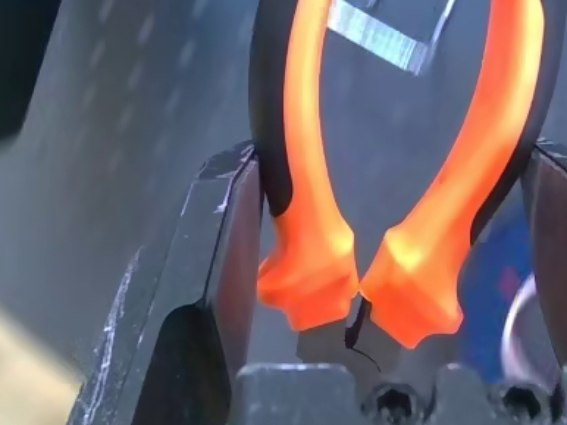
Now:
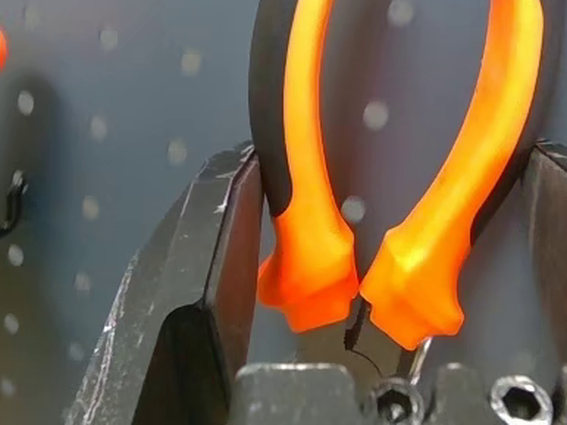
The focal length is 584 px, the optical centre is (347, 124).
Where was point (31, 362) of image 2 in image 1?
[160, 25]
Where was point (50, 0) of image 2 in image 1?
out of view
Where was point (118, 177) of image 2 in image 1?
out of view
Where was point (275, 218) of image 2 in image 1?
on the gripper
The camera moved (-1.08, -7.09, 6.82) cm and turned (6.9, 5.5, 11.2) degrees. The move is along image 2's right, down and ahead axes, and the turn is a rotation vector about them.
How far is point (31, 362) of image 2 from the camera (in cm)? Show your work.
Same point in image 1: (160, 25)
Lens distortion: small
Without the rotation = (160, 25) rotated by (-6.9, -5.5, -11.2) degrees = (89, 138)
Parallax in y = 138 − 362 = -224 px
Pixels from centre = 138 − 124 = 14 px
Depth = (focal length × move down − pixels from centre × move ahead) ÷ parallax = (584 × (-7.09) − 14 × 6.82) ÷ (-224) = (-4140.56 − 95.48) ÷ (-224) = -4236.04 ÷ (-224) = 18.9 cm
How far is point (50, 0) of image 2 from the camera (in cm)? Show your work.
Same point in image 1: out of view, so can't triangulate
Estimated depth ≈ 15.8 cm
